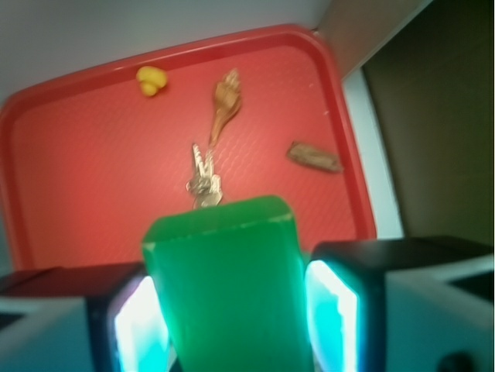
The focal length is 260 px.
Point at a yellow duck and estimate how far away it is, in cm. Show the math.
Position in the image: (151, 77)
Edge pixels: (147, 65), (157, 91)
Size in pixels = √((157 - 147)² + (91 - 65)²) = 28 px
Real size ≈ 3.0 cm
Depth = focal length × real size / size in pixels = 260 × 3.0 / 28 = 27.9 cm
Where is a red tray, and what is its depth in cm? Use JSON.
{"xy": [95, 154], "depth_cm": 29.6}
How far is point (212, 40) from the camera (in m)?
0.293
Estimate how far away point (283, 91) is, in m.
0.305
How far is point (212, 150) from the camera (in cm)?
30.0
